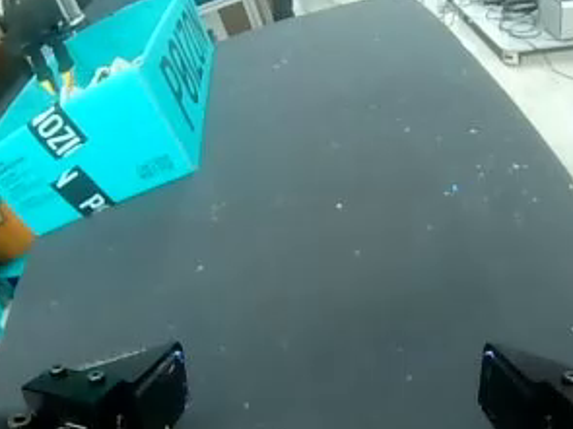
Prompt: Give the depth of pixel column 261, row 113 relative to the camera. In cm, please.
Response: Estimated at 54.3cm.

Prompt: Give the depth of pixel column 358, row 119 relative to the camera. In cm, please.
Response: Estimated at 46.7cm.

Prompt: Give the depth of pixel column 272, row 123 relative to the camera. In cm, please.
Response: Estimated at 51.5cm.

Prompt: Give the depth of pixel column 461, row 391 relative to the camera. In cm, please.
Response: Estimated at 24.0cm.

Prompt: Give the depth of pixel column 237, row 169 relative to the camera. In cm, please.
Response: Estimated at 47.4cm.

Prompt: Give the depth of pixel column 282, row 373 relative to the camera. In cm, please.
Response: Estimated at 29.4cm.

